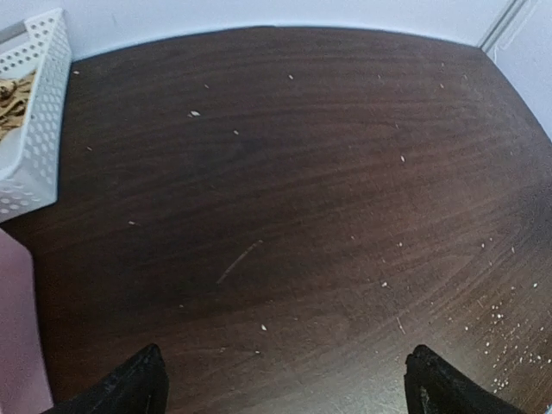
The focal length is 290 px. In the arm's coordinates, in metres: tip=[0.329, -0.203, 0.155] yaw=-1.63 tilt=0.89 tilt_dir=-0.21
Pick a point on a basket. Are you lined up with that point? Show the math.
Basket: at (37, 161)
Spot straight below the gripper: (255, 355)
Gap right in the picture ≈ -0.214 m
Gap up in the picture ≈ 0.137 m
Picture right, in the arm's axes = (cos(yaw), sin(yaw)) = (cos(-1.63), sin(-1.63)) = (-0.059, -0.998)
Picture up, in the arm's axes = (-sin(yaw), cos(yaw)) = (0.998, -0.059)
Move = gap right × picture right + gap up × picture up = -0.214 × (-0.059, -0.998) + 0.137 × (0.998, -0.059) = (0.149, 0.205) m
Target = tip + move = (0.329, -0.203) + (0.149, 0.205) = (0.478, 0.002) m
Length of the move = √(0.149² + 0.205²) = 0.253 m
Lined up (within 0.02 m)? 0.253 ≥ 0.02, so no
